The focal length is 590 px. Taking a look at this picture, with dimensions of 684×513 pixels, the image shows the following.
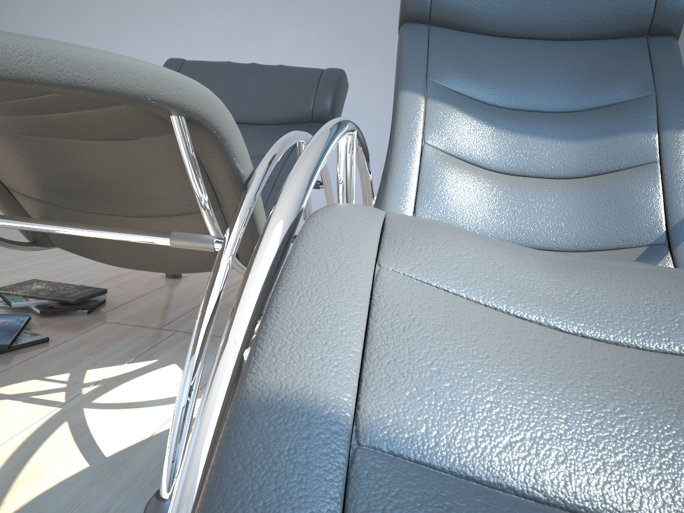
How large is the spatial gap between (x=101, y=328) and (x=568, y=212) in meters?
1.45

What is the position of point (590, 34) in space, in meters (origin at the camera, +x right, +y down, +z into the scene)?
(0.65, -0.58, 1.54)

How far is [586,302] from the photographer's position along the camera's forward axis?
488mm

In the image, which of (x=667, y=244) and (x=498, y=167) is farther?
(x=498, y=167)

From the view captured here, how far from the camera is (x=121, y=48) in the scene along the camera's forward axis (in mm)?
4202

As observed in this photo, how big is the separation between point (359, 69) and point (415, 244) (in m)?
3.68

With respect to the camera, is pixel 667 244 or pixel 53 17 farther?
pixel 53 17

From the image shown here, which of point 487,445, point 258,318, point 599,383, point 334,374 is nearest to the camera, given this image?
point 487,445

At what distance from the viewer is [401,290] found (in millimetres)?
448

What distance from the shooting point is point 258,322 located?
0.53 m

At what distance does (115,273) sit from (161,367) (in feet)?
4.09

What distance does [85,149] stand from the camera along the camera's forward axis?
1159 millimetres

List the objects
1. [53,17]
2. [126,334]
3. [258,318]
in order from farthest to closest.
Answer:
[53,17], [126,334], [258,318]

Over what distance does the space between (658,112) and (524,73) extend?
327mm

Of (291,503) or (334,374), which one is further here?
(334,374)

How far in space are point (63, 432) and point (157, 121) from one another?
2.20 feet

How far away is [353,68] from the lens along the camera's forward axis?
3987 mm

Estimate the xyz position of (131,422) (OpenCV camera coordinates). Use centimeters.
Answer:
(-46, 36, 128)

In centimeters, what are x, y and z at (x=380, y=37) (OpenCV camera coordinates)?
(25, -146, 393)

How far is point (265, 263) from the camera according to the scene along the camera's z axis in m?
0.57

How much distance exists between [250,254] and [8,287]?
1.11 m

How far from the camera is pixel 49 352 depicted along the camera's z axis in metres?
1.66

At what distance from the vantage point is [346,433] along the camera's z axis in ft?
1.06
